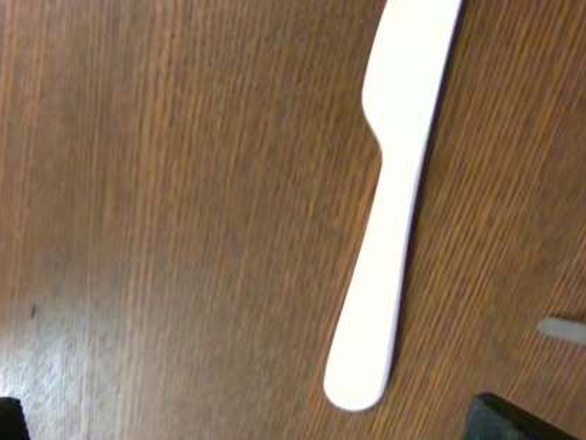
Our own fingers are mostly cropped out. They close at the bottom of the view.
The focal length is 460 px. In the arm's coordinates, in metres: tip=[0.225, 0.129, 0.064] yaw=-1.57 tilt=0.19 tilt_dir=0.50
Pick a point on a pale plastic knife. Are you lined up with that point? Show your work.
Pale plastic knife: pixel (413, 37)
Spot straight below the gripper: (266, 289)
Offset right in the picture ≈ 0.043 m
Offset up in the picture ≈ 0.084 m
Picture right, in the arm's axes = (cos(yaw), sin(yaw)) = (cos(-1.57), sin(-1.57)) = (0.001, -1.000)
Picture up, in the arm's axes = (-sin(yaw), cos(yaw)) = (1.000, 0.001)
Move = offset right · picture right + offset up · picture up = 0.043 · (0.001, -1.000) + 0.084 · (1.000, 0.001) = (0.084, -0.043) m
Target = tip + move = (0.225, 0.129) + (0.084, -0.043) = (0.309, 0.086) m
Distance to move = √(0.084² + (-0.043)²) = 0.094 m
Lined up (within 0.02 m)? 0.094 ≥ 0.02, so no
